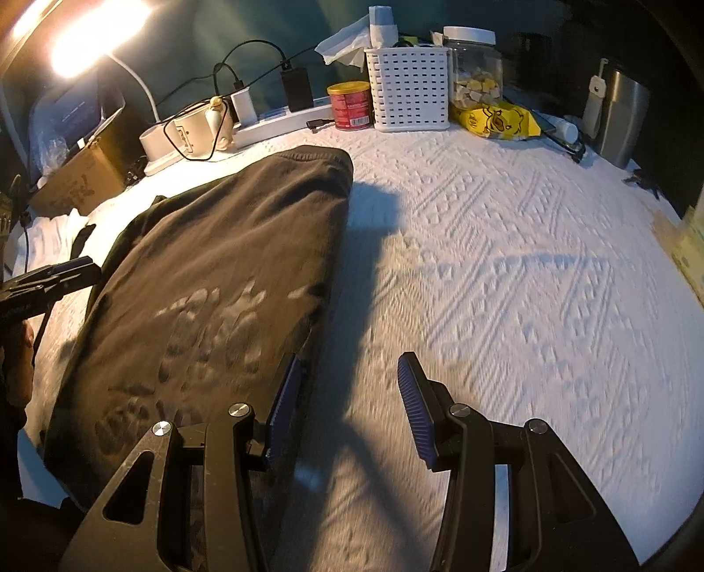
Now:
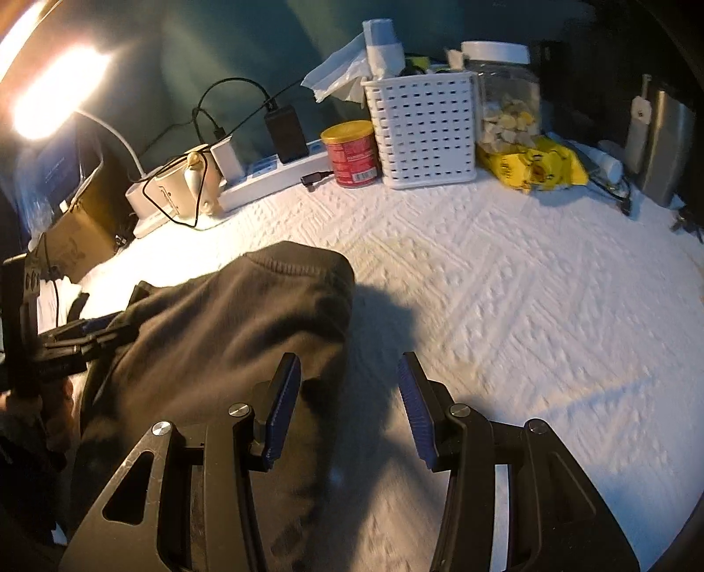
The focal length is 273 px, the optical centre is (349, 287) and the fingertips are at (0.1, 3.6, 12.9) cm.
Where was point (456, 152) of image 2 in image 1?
[433, 106]
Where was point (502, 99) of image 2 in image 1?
[474, 70]
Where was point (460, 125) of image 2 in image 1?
[437, 86]
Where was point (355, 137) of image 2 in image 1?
[355, 90]
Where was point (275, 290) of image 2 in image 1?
[294, 171]
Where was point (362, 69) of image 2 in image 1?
[364, 42]
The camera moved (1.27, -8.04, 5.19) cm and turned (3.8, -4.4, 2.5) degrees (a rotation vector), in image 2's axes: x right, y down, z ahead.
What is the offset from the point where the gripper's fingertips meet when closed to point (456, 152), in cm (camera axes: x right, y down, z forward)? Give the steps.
Same point in image 1: (433, 106)
Lens distortion: too large to triangulate
Depth by eye ~ 22.0 cm
Right of the camera ~ 10.1 cm
Down from the camera ~ -12.7 cm
Offset = (right, down, depth) - fingertips = (10.1, -12.7, 22.0) - (0.1, 3.6, 12.9) = (10.0, -16.3, 9.1) cm
If I closed now, would that point be between the fingertips? no
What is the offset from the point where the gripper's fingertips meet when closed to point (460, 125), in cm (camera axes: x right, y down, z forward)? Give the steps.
Same point in image 1: (437, 86)
Lens distortion: too large to triangulate
Depth by eye ~ 19.7 cm
Right of the camera ~ 10.0 cm
Down from the camera ~ -14.5 cm
Offset = (right, down, depth) - fingertips = (10.0, -14.5, 19.7) - (0.1, 3.6, 12.9) = (9.9, -18.1, 6.8) cm
If I closed now, would that point be between the fingertips? no
